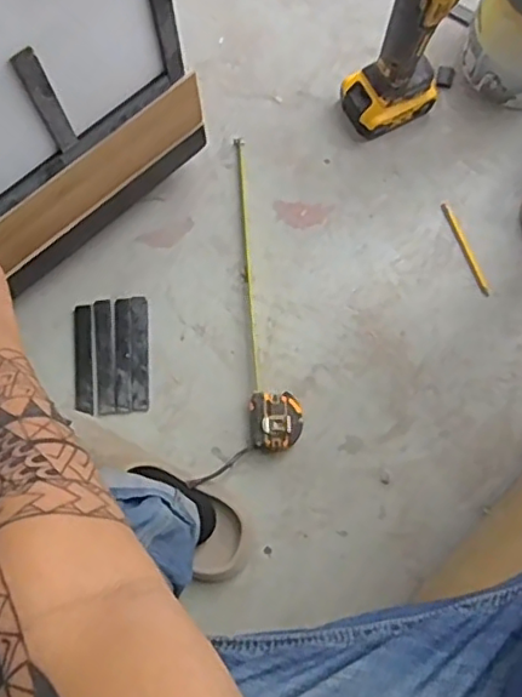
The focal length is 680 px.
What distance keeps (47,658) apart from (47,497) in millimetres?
89

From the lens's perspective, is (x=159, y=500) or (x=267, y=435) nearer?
(x=159, y=500)

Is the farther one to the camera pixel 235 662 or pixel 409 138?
pixel 409 138

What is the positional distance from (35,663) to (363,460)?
58.5cm

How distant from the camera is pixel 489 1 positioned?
0.80 m

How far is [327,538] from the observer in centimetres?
80.4

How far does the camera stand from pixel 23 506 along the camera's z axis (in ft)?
1.12

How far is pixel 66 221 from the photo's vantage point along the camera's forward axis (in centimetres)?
79.4

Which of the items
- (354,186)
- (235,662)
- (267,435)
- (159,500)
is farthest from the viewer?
(354,186)

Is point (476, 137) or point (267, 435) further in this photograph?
point (476, 137)

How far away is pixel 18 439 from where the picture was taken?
1.269 feet

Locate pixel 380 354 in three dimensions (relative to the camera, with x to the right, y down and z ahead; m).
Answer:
(0.151, 0.006, 0.853)

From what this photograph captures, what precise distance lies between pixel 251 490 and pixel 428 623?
1.329 feet

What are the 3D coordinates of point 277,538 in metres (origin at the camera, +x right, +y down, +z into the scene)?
(0.019, 0.220, 0.805)

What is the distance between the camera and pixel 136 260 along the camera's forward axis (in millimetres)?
871

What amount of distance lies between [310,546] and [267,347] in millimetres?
240

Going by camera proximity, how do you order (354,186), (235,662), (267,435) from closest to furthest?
(235,662) < (267,435) < (354,186)

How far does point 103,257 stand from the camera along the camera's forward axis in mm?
868

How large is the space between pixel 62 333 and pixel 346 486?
397mm

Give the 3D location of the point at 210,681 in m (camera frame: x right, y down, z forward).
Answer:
(-0.020, 0.130, 0.274)

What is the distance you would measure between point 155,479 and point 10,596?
409 mm

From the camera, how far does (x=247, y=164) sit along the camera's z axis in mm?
898

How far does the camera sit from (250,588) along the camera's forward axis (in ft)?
2.59
